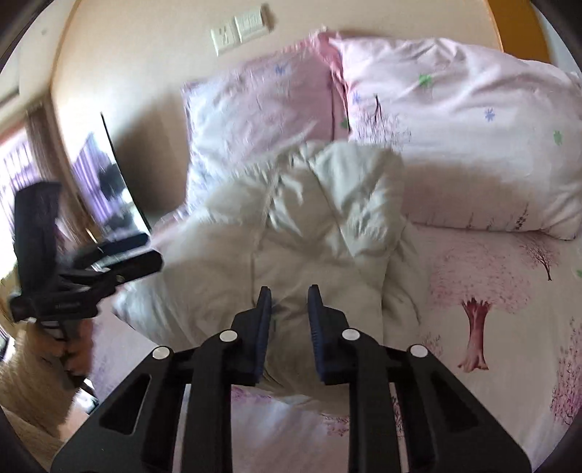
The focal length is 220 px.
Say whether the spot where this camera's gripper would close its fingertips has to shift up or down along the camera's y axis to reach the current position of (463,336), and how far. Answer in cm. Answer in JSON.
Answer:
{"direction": "down", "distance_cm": 6.8}

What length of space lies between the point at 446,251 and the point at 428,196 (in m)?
0.103

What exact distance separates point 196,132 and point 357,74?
0.444 meters

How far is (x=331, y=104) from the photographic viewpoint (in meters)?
0.406

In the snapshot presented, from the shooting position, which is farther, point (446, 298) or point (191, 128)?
point (191, 128)

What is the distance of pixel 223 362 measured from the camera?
64 mm

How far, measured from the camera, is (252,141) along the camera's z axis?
0.454 meters

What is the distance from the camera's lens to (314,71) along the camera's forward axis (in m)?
0.375

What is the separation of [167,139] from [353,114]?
0.716m

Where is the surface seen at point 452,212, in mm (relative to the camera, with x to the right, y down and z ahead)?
(266, -42, 299)

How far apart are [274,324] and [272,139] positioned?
1.349 feet

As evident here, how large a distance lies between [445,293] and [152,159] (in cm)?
109.4

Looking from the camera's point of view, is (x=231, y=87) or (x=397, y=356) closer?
(x=397, y=356)

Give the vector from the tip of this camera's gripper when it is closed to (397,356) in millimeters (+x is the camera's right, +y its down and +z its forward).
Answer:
(39, 8, -60)

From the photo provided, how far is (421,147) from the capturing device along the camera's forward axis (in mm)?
293

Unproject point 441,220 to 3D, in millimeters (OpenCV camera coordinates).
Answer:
(249, -29, 311)

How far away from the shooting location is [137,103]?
66.3cm

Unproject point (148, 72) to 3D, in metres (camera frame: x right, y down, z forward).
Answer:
(-0.540, -0.630, 0.551)

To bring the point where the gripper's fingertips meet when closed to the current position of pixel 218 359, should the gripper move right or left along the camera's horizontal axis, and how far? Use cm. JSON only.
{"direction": "left", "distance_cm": 2.5}

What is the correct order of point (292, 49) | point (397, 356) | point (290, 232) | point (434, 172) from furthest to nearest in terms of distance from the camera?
1. point (292, 49)
2. point (434, 172)
3. point (290, 232)
4. point (397, 356)

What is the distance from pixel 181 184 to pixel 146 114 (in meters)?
0.357

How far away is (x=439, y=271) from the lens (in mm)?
237

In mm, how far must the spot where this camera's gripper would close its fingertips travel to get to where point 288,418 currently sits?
134

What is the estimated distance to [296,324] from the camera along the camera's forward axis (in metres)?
0.116

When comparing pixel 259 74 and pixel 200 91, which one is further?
pixel 200 91

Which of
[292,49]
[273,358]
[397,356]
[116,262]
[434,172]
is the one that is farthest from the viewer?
[292,49]

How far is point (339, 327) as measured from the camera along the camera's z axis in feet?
0.279
